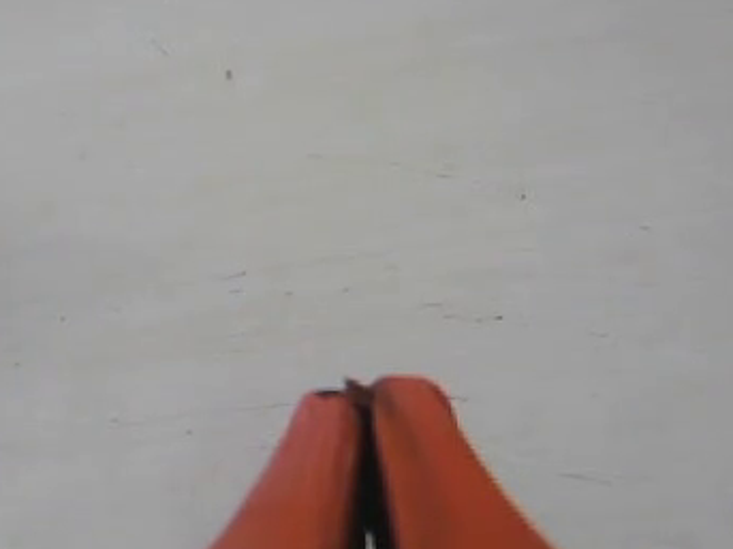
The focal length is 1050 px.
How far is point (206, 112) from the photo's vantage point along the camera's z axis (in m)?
0.496

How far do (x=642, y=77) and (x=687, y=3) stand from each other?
65 millimetres

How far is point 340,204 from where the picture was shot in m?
0.424

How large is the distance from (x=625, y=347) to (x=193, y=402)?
0.143m

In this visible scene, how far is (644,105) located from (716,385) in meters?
0.153

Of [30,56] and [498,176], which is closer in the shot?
[498,176]

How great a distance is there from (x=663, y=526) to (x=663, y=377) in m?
0.053

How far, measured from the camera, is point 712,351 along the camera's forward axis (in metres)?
0.334

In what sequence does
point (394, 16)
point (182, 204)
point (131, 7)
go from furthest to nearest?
point (131, 7)
point (394, 16)
point (182, 204)

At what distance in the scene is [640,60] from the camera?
46.2cm

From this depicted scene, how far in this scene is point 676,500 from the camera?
29.9 centimetres

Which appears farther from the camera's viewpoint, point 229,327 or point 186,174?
point 186,174

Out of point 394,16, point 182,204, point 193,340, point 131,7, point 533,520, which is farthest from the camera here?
point 131,7

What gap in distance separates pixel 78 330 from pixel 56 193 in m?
0.095

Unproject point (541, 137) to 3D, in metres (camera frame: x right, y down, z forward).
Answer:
(0.073, -0.057, 0.432)

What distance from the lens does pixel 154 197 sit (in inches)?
17.73

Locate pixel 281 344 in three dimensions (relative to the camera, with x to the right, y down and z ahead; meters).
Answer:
(-0.030, 0.024, 0.371)

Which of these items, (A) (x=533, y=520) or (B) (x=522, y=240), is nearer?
(A) (x=533, y=520)

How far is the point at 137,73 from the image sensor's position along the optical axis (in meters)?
0.537

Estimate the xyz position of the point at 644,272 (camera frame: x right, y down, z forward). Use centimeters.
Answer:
(9.6, -0.1, 36.5)

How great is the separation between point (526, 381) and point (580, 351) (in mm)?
21

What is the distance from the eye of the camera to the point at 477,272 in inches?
14.98

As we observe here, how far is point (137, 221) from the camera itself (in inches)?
17.36
